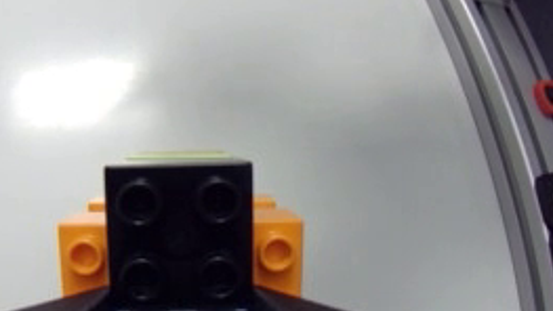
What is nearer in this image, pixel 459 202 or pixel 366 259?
pixel 366 259

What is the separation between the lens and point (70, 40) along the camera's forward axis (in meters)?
0.281

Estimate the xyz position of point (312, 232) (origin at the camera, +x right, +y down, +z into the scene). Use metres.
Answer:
(0.022, 0.045, 0.280)

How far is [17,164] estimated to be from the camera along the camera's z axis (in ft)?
0.786

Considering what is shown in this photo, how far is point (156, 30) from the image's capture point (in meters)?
0.303

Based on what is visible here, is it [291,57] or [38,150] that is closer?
[38,150]

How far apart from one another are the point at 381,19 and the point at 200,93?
171 mm

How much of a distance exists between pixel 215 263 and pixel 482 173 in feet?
0.966

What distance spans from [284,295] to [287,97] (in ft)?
0.733

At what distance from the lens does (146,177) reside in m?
0.102

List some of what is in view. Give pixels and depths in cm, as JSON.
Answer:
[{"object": "orange brick", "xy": [80, 251], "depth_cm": 10.8}, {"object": "black brick", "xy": [183, 232], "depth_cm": 10.4}]

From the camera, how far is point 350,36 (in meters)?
0.352

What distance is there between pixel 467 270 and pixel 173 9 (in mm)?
270

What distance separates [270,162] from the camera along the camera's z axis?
28.9 cm

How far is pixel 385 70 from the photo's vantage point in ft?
1.148

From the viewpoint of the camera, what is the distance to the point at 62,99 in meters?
0.263

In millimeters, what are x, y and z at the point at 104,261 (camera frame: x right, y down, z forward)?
(-40, 25, 106)

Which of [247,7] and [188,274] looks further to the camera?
[247,7]
